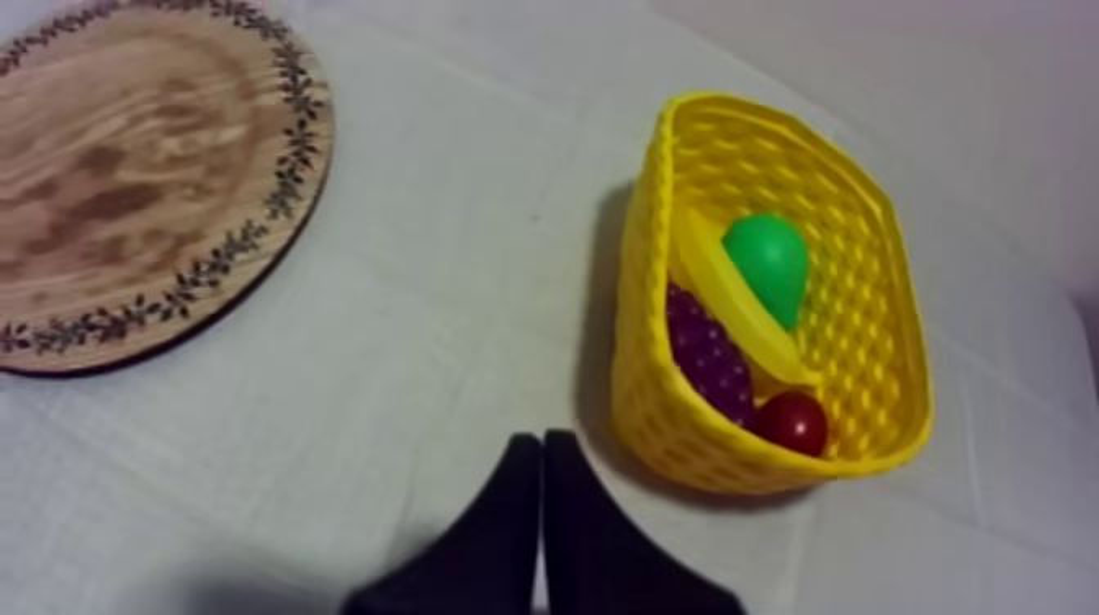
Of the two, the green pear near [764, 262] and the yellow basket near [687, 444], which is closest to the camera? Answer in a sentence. In this photo, of the green pear near [764, 262] and the yellow basket near [687, 444], the one closer to the camera is the yellow basket.
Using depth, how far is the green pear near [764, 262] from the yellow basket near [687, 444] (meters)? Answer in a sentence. The actual distance between the green pear near [764, 262] and the yellow basket near [687, 444] is close to 0.143 meters.
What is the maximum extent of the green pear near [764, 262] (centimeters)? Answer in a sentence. Based on the photo, the length of the green pear near [764, 262] is estimated at 6.6 centimeters.
